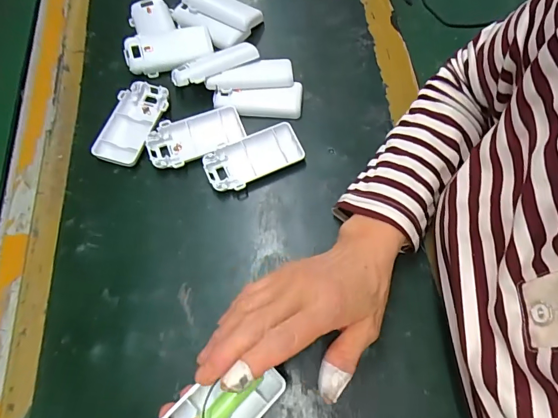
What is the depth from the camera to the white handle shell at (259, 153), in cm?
39.5
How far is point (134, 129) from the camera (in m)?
0.401
